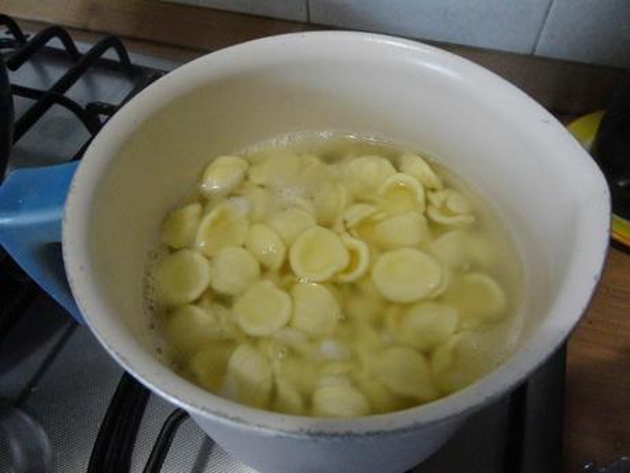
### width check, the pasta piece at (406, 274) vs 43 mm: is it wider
No

